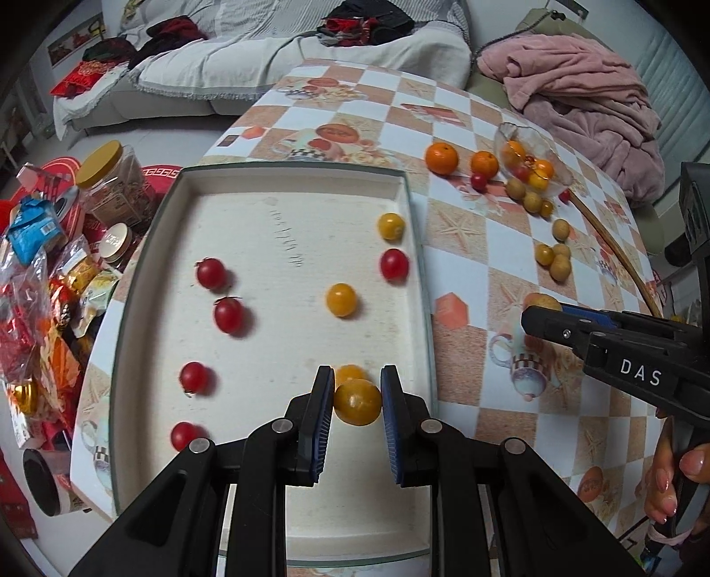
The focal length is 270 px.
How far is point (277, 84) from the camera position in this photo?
33.0 centimetres

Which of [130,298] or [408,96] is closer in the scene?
[130,298]

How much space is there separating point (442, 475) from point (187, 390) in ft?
0.515

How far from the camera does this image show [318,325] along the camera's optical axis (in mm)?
188

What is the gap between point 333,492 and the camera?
0.479 feet

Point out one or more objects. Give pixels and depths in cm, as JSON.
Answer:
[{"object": "yellow cherry tomato", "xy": [357, 403], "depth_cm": 11.0}, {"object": "white tray", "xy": [293, 178], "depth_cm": 22.1}]

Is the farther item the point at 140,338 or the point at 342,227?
the point at 342,227

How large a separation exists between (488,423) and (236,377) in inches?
7.40

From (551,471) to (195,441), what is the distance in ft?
0.344

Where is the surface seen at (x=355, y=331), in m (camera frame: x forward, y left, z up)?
(0.191, 0.002, -0.020)

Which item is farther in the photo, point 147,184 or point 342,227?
point 147,184

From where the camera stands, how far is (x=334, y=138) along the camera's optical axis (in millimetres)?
278

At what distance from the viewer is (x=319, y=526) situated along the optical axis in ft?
0.443

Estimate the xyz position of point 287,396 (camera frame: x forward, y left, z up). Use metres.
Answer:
(0.167, 0.046, -0.060)

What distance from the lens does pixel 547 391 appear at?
0.638 ft

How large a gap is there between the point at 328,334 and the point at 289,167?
0.146 m

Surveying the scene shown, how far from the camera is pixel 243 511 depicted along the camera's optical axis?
4.5 cm

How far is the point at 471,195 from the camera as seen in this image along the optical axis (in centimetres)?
26.9
